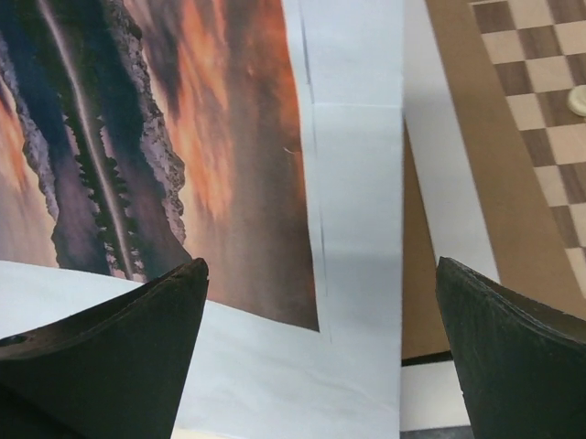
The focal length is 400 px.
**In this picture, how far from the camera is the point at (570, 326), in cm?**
About 7.7 centimetres.

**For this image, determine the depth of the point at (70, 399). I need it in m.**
About 0.074 metres.

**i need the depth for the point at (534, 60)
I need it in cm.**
About 29.6 centimetres.

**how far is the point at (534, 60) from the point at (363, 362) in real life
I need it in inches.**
About 10.4 inches.

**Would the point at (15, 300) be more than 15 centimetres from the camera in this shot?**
Yes.

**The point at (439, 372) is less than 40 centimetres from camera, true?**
Yes.

